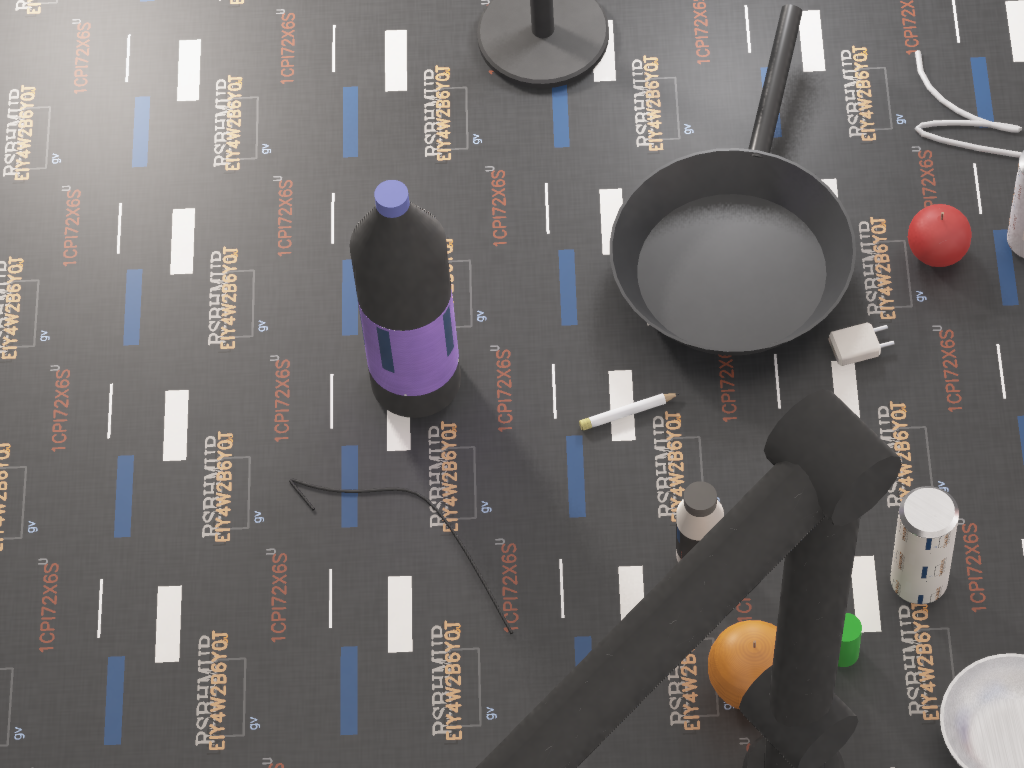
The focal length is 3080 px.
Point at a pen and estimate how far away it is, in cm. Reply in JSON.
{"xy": [625, 411], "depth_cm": 294.7}
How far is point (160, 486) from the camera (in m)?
2.937
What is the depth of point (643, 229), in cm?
305.4
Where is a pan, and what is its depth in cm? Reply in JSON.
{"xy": [735, 237], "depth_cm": 305.4}
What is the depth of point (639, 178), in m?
3.102
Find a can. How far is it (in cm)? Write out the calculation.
Location: (924, 544)
Endpoints: (895, 541), (952, 549)
Apparent span = sqrt((952 - 895)**2 + (549 - 541)**2) = 58 px
Physical span ~ 5.1 cm
Distance from the camera = focal length * physical span / apparent span = 3080 * 5.1 / 58 = 270.8 cm
